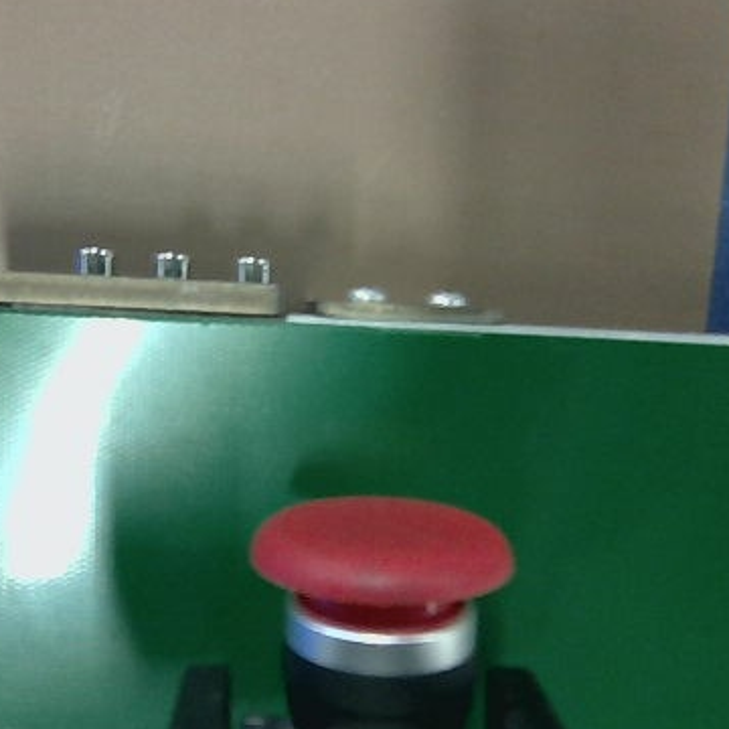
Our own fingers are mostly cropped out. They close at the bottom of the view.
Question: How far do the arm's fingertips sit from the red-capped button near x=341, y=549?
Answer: 1.5 inches.

